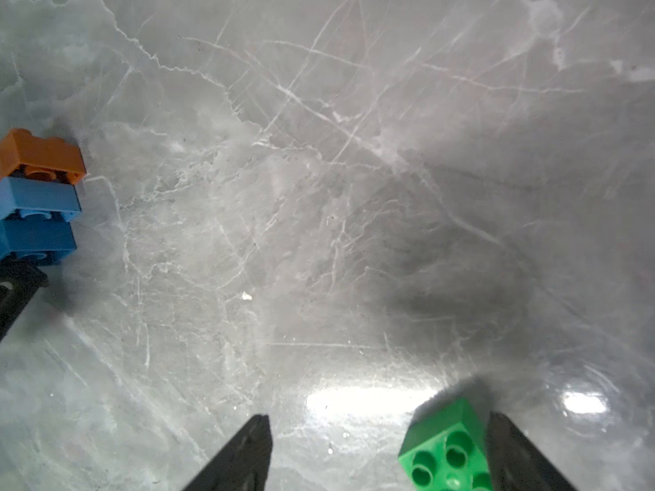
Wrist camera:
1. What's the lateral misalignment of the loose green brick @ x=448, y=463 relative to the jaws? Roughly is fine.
Right 0.03m.
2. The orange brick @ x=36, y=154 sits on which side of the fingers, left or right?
Left.
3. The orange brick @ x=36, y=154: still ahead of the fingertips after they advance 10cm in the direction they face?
Yes.
